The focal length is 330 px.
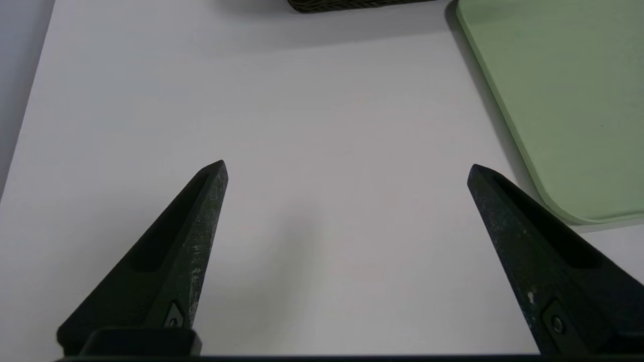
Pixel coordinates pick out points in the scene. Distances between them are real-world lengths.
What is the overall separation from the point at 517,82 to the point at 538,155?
79mm

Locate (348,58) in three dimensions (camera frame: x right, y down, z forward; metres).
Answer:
(0.027, -0.124, 0.321)

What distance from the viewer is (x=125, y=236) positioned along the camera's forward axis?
0.803ft

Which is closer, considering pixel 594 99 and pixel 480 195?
pixel 480 195

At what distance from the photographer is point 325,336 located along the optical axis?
21.6 cm

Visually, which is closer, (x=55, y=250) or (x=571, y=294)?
(x=571, y=294)

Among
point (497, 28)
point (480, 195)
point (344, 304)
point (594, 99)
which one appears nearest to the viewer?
point (480, 195)

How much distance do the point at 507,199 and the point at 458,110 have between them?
21.9cm

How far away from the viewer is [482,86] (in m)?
0.306

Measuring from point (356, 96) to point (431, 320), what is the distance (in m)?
0.196

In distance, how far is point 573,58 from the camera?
12.46 inches

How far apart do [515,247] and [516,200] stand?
0.048 ft

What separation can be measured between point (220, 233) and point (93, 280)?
9.5cm

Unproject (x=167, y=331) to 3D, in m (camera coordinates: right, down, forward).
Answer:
(-0.028, 0.027, 0.059)

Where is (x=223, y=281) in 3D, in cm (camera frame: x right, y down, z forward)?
(-7.0, 7.0, 23.1)

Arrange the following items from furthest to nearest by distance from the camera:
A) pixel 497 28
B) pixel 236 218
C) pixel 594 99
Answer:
1. pixel 497 28
2. pixel 594 99
3. pixel 236 218

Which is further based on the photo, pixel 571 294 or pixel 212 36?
pixel 212 36

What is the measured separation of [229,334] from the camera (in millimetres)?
216

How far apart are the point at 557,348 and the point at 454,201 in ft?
0.619

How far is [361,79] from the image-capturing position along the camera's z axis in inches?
12.18

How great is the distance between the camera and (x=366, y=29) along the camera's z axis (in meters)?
0.338

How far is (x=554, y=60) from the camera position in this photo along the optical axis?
316mm

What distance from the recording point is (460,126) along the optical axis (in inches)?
11.27
